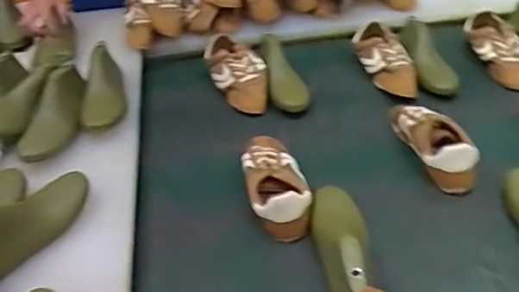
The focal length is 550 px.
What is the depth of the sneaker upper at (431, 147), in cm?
96.6
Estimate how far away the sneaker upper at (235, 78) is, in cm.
114.3
